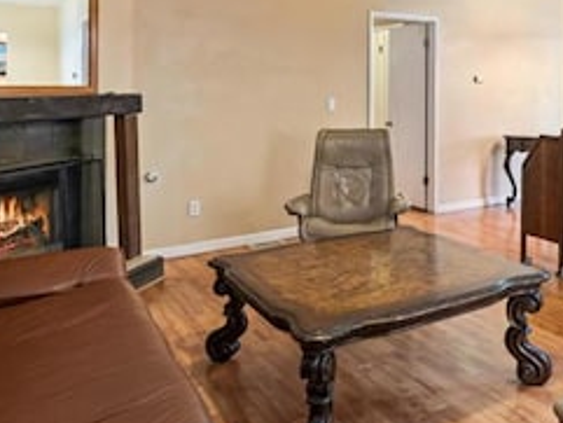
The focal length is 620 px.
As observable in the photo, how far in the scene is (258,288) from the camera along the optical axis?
2.59 meters

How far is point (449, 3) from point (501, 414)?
4.22m

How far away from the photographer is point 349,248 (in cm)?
304

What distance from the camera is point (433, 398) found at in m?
2.62

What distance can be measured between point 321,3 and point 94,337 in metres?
3.44

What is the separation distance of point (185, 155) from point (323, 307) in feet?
9.54

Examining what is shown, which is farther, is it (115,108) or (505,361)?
(115,108)

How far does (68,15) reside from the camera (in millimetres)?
4317

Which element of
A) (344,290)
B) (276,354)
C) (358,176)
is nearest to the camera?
(344,290)

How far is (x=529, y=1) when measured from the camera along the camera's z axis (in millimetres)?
6005

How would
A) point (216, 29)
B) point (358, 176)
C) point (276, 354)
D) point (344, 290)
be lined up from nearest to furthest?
1. point (344, 290)
2. point (276, 354)
3. point (358, 176)
4. point (216, 29)

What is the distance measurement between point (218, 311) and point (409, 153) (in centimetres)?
303

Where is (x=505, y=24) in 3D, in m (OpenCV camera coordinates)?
(2.33, -1.93, 5.93)

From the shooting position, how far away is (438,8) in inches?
215

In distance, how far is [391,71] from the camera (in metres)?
6.25

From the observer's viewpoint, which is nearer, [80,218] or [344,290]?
[344,290]

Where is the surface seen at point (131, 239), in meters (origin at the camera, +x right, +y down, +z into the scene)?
(-0.90, 0.14, 4.47)

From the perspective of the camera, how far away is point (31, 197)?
432 cm

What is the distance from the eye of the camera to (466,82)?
19.2 ft

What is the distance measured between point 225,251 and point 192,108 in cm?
112

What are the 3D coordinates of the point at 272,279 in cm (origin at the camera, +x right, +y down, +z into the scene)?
(-1, 25, 267)

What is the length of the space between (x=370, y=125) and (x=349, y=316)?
337 centimetres

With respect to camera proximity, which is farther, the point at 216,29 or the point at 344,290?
the point at 216,29
